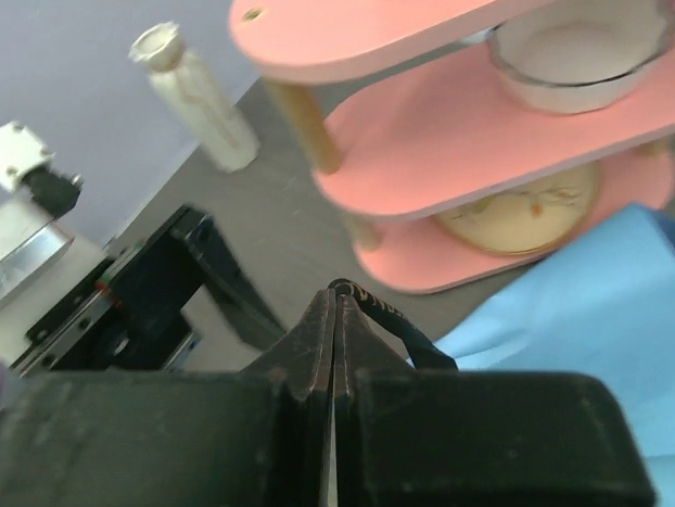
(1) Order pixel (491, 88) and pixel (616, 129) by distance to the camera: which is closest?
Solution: pixel (616, 129)
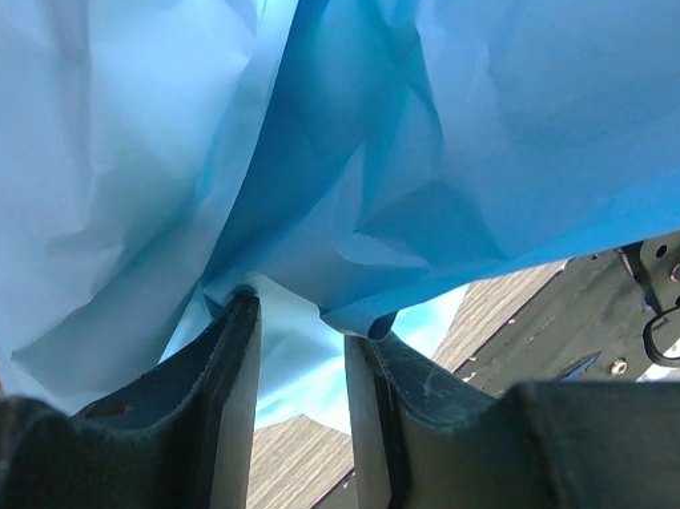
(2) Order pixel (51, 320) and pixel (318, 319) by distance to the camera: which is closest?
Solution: pixel (51, 320)
